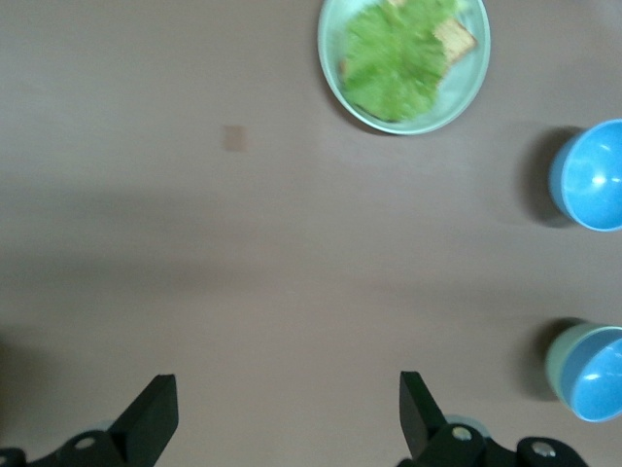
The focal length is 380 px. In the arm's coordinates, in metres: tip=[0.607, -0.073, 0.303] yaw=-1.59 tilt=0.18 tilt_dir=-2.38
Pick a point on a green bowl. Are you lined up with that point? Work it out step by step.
Green bowl: pixel (461, 85)
Where the gripper would land: (274, 235)
Gap right in the picture ~ 0.228 m
Gap up in the picture ~ 0.176 m
Picture right, in the arm's axes = (cos(yaw), sin(yaw)) = (cos(-1.59), sin(-1.59)) = (-0.019, -1.000)
Picture up, in the arm's axes = (-sin(yaw), cos(yaw)) = (1.000, -0.019)
Move = gap right * picture right + gap up * picture up = 0.228 * (-0.019, -1.000) + 0.176 * (1.000, -0.019) = (0.172, -0.231) m
Goal = tip + move = (0.607, -0.073) + (0.172, -0.231) = (0.779, -0.304) m
Length of the move = sqrt(0.172**2 + (-0.231)**2) = 0.288 m
Lined up (within 0.02 m)? 0.288 >= 0.02, so no
